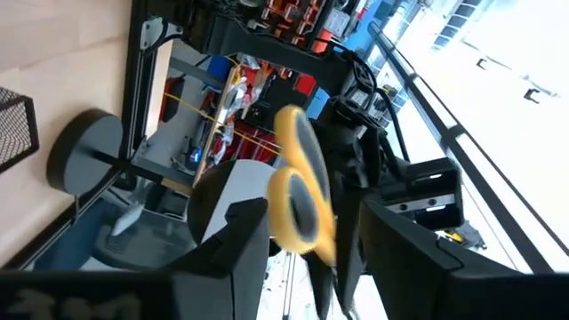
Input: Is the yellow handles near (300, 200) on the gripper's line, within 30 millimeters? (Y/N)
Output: Y
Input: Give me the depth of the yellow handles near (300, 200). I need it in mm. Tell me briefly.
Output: Somewhere near 149 millimeters.
